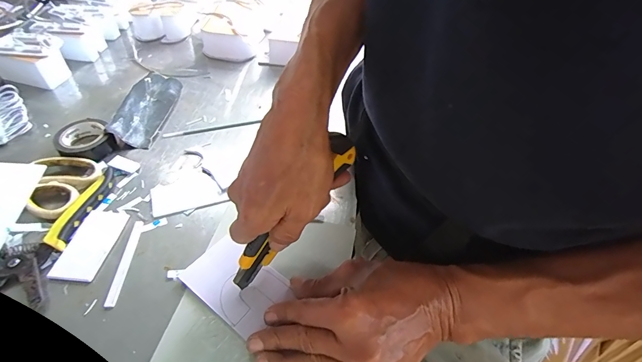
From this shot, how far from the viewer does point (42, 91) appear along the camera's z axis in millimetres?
495

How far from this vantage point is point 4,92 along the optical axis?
1.520ft

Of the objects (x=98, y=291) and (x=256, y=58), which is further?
(x=256, y=58)

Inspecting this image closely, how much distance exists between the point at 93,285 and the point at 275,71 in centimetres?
38.9

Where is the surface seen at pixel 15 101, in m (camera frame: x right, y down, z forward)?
(-0.394, -0.102, 0.462)

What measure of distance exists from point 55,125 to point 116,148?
0.101 m

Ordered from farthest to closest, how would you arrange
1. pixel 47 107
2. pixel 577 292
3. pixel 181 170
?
pixel 47 107 > pixel 181 170 > pixel 577 292

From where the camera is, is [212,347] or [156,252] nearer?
[212,347]

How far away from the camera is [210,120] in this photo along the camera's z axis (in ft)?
1.571

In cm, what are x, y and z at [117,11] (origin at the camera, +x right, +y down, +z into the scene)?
(-34.2, -28.4, 60.0)

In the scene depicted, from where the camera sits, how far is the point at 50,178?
37.6 centimetres

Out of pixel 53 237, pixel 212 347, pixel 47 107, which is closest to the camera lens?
pixel 212 347

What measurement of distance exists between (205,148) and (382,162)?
22.4 cm

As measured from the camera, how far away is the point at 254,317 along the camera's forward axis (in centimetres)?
30.2

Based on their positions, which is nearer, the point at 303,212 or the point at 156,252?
the point at 303,212

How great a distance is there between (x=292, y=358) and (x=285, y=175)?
136mm

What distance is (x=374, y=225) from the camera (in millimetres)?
398

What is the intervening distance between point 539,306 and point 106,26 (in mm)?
686

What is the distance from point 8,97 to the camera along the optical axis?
0.464 m

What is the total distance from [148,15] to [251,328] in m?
0.528

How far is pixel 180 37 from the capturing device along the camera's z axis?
62.6 cm

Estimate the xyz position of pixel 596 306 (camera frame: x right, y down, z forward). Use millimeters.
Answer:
(173, 79, 225)

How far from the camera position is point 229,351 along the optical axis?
286 millimetres
